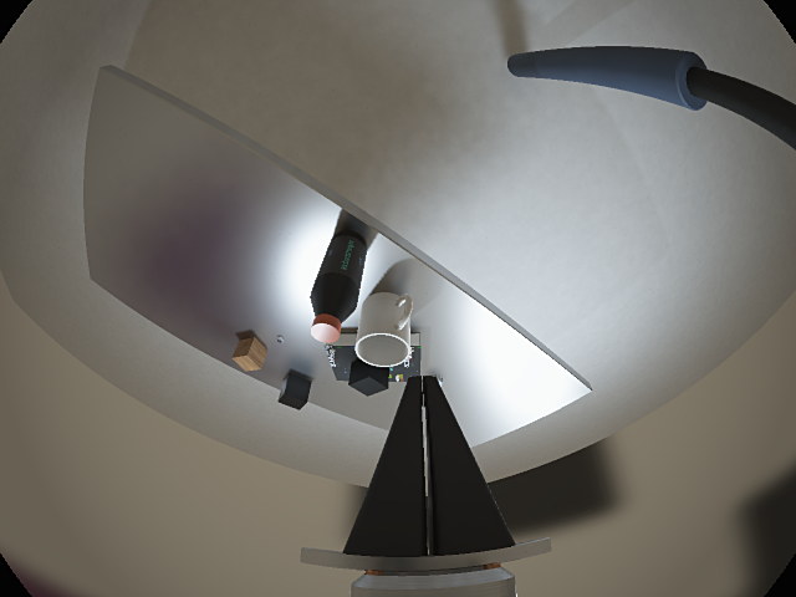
Q: Work out how far left or right the block at (368, 377) is from the claw.
[a] left 6 centimetres
[b] right 6 centimetres
A: [a]
Q: Work out how far left or right the mug is from the claw.
[a] left 3 centimetres
[b] right 3 centimetres
A: [a]
Q: Work out how far left or right the surface at (476, 294) is from the claw.
[a] right 12 centimetres
[b] left 12 centimetres
A: [a]
Q: Work out how far left or right the bottle is from the claw.
[a] right 8 centimetres
[b] left 8 centimetres
A: [b]
Q: Work out how far left or right the surface at (355, 209) is from the claw.
[a] right 7 centimetres
[b] left 7 centimetres
A: [b]
Q: Work out how far left or right the surface at (379, 371) is from the claw.
[a] right 5 centimetres
[b] left 5 centimetres
A: [b]
Q: How far should the end effector advance along its axis to be level with the block at (368, 377)?
[a] 39 centimetres
[b] 20 centimetres
A: [b]
Q: If the hand keeps moving straight where it points, how far until the fingertips are level with the surface at (476, 294)?
[a] 74 centimetres
[b] 47 centimetres
[c] 30 centimetres
A: [c]
